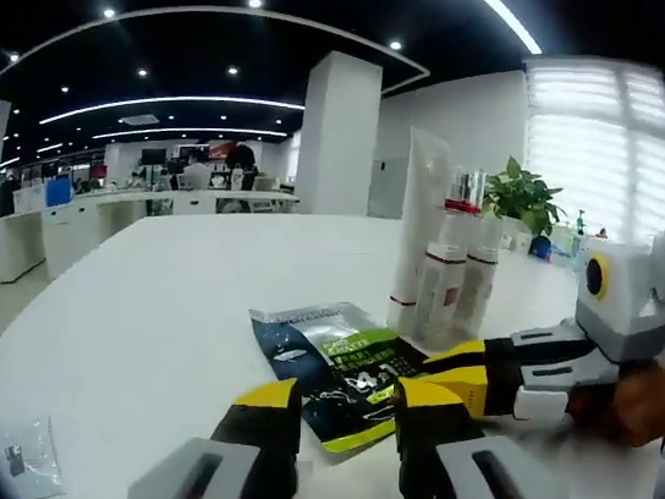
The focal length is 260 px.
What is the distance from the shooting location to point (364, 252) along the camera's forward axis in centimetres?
52.2

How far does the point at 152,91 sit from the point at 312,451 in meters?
5.394

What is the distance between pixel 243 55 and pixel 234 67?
399 millimetres

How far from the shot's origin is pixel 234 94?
3888 millimetres

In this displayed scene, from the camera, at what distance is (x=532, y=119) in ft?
5.522

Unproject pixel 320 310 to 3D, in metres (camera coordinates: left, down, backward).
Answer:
(0.012, 0.063, -0.263)

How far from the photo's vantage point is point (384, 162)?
3522 millimetres

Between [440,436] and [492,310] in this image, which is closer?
[440,436]

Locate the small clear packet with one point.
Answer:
(29, 472)

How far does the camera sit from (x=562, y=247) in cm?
68.6

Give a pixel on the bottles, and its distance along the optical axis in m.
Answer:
(445,283), 0.191 m

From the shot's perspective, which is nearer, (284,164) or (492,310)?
(492,310)

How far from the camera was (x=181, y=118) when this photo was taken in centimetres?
441.2

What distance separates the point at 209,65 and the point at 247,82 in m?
0.788

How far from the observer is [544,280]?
454 mm

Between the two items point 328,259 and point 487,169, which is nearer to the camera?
point 328,259

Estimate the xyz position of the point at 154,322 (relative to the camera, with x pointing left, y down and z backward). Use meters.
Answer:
(0.169, 0.066, -0.195)

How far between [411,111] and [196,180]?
9.420 feet

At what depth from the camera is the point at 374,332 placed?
0.748 feet
